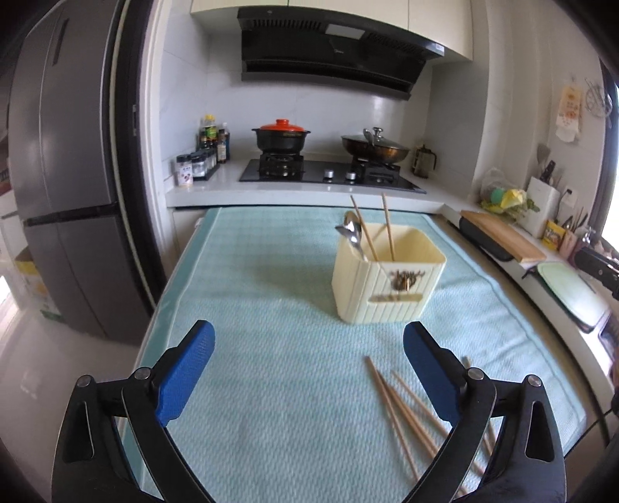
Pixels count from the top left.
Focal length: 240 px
Estimate the true distance between point x=379, y=206 and point x=454, y=281.
40.2 cm
Figure out whether point x=282, y=323 or point x=131, y=293 is nearer the camera.
point x=282, y=323
Distance of point x=454, y=281 from the lens?
49.5 cm
Checking: how far is point x=128, y=210 from my camera right now?
62.4 cm
Along the viewing direction, how far away is point x=379, y=206?
80.5 cm
